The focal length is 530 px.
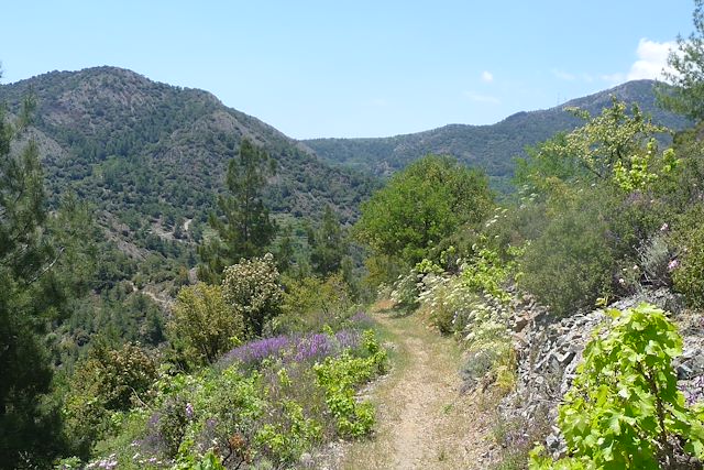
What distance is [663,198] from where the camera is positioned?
7840 mm

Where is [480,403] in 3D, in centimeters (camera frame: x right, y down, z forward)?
(193, 254, 798)

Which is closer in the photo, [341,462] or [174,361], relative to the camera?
[341,462]

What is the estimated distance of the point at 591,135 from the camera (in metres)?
17.0

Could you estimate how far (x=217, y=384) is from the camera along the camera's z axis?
23.6ft

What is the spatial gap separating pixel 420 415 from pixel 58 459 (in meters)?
6.87

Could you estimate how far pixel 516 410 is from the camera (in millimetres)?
6832

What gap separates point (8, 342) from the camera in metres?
10.3

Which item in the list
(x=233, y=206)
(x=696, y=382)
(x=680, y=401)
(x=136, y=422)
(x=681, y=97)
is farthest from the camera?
(x=233, y=206)

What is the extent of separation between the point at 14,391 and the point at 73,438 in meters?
1.49

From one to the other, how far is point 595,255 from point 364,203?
19.1m

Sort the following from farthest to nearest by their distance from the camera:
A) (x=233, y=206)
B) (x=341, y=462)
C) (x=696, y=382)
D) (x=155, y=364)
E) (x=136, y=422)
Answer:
(x=233, y=206) > (x=155, y=364) > (x=136, y=422) > (x=341, y=462) > (x=696, y=382)

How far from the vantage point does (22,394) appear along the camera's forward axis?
1066cm

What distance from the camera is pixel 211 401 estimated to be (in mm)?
6816

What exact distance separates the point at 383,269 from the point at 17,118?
17273 mm

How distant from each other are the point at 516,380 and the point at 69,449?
8.76m

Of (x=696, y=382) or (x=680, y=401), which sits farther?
(x=696, y=382)

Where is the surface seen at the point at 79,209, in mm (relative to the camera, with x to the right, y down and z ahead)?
(-6868, -638, 13352)

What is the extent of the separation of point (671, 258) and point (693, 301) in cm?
103

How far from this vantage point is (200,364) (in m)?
16.2

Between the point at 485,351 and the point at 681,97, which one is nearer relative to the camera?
the point at 485,351

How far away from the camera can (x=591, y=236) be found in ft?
25.1

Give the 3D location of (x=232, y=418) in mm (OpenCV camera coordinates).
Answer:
(-1549, 2384, 6867)
